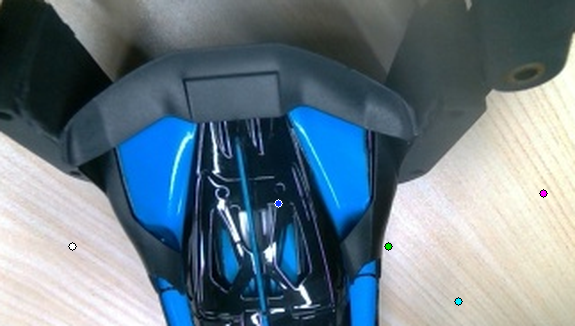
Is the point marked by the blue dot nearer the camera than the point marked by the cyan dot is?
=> yes
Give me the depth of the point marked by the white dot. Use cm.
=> about 12.7 cm
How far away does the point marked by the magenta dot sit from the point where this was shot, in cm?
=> about 12.1 cm
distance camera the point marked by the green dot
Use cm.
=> about 12.9 cm
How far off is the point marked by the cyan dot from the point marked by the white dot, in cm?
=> about 13.9 cm
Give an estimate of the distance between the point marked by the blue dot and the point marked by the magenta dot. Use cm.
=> about 9.4 cm
